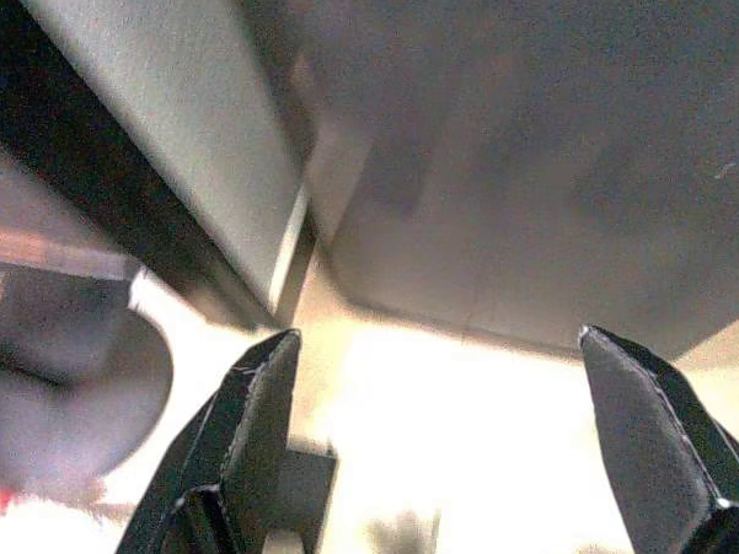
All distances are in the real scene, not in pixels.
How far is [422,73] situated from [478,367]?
538mm

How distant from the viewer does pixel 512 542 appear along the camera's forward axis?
0.683 m

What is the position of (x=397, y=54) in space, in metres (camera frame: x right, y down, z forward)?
(0.018, -0.141, 0.317)

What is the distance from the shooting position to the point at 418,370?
780 millimetres

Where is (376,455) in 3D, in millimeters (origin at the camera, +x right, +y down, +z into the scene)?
(11, 266, 745)

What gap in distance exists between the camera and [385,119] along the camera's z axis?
0.376 m

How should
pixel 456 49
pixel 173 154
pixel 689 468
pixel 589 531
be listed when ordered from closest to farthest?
pixel 689 468 → pixel 456 49 → pixel 173 154 → pixel 589 531

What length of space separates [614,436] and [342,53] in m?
0.300

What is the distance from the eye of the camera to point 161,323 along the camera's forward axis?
32.04 inches

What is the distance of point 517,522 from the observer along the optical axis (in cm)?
69.3

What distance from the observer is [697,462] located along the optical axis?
6.9cm

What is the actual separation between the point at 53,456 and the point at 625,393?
87.0 cm

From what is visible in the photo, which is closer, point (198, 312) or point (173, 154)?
point (173, 154)

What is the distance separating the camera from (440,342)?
2.576ft

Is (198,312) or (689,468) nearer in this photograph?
(689,468)

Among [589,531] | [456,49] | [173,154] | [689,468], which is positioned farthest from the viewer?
[589,531]

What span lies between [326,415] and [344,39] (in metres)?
0.585

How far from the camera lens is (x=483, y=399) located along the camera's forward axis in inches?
29.84

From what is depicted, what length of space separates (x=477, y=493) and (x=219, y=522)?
720mm

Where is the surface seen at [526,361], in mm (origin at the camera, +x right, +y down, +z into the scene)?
(242, 130, 764)

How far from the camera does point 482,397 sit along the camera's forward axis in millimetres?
759

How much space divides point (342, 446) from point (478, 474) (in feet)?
0.671
